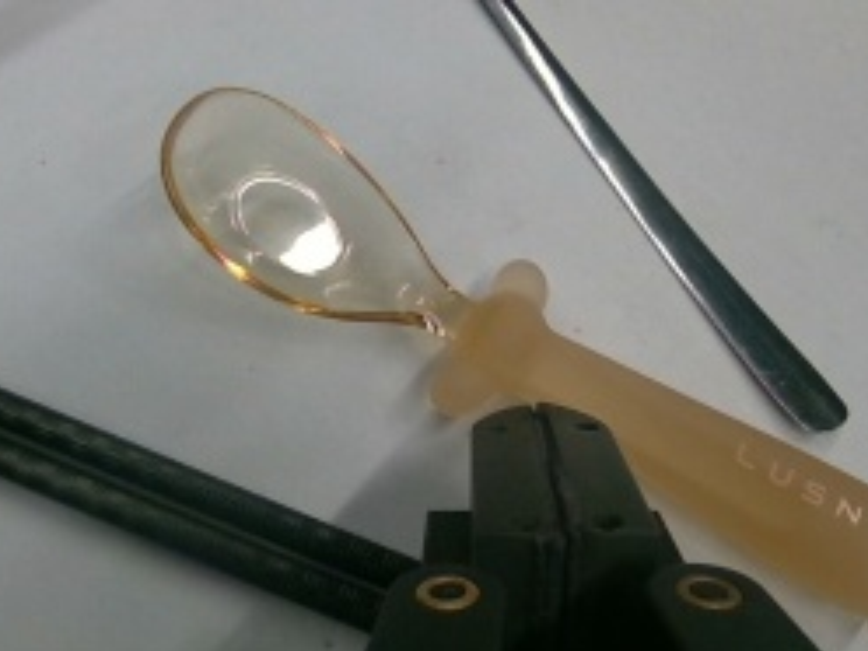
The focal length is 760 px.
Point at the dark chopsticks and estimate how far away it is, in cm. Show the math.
Position in the image: (40, 463)
Opposite edges: (40, 490), (70, 419)
Span in the image = √((70 − 40)² + (490 − 419)²) = 77 px
Actual span ≈ 1.0 cm
Distance = focal length × actual span / span in the image = 760 × 1.0 / 77 = 9.9 cm
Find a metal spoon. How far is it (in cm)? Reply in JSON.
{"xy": [670, 225], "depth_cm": 14.1}
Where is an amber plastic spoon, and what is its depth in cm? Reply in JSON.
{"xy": [512, 330], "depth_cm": 11.2}
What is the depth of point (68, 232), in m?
0.116
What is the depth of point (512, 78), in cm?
14.7
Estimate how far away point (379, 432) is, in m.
0.114
